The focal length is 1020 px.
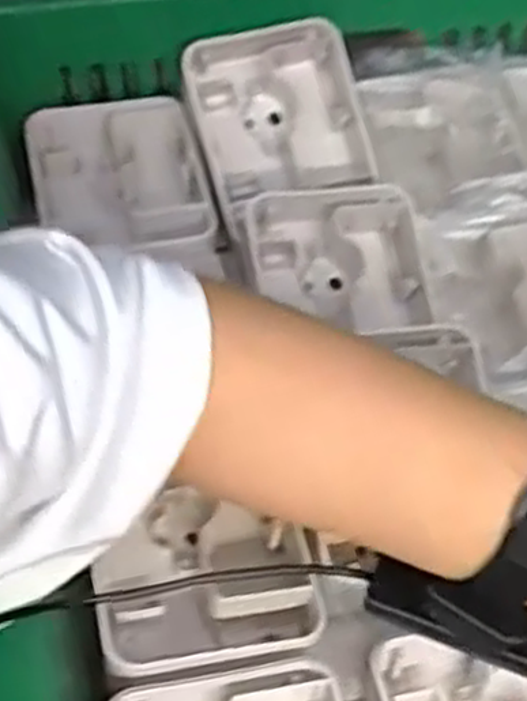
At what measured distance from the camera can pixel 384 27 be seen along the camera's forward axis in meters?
0.666

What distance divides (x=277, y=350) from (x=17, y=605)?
0.427 ft

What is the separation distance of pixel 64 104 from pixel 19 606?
381 mm

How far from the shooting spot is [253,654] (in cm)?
43.2

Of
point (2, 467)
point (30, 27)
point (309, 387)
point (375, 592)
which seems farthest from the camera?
point (30, 27)

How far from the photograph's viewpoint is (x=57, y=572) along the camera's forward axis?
0.351 m

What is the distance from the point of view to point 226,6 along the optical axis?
609mm

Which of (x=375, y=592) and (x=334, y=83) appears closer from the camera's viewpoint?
(x=375, y=592)

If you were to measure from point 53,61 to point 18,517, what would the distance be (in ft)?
1.268

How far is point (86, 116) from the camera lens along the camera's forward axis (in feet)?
2.133

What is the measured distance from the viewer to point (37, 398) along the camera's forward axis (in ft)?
0.880

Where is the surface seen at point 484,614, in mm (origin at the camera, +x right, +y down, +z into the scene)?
(74, 89, 331)

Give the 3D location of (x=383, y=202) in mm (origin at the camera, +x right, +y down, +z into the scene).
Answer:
(69, -84, 586)

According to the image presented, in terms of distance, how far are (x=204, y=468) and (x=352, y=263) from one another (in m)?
0.268

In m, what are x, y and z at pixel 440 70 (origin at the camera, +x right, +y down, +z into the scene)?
(0.118, -0.185, 0.683)

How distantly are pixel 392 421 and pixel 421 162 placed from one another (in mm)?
407

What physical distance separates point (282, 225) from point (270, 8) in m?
0.129

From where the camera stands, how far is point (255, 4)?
615mm

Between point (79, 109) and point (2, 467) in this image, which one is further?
point (79, 109)

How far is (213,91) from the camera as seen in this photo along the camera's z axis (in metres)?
0.645

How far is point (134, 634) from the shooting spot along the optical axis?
0.459 m

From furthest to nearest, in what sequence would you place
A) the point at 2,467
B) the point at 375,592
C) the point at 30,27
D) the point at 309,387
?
the point at 30,27, the point at 375,592, the point at 309,387, the point at 2,467

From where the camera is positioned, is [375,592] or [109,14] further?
[109,14]
